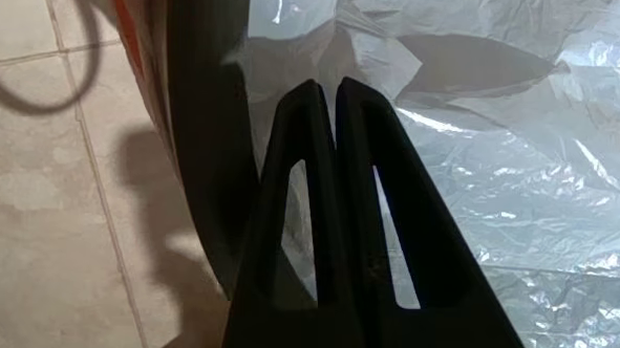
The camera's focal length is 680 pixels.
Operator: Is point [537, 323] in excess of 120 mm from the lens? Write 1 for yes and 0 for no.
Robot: 1
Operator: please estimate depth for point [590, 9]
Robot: Estimated at 161 mm.
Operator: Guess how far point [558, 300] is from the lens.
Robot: It's roughly 172 mm from the lens.
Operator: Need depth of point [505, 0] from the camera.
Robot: It's 162 mm away.
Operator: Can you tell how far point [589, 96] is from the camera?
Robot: Close to 157 mm.
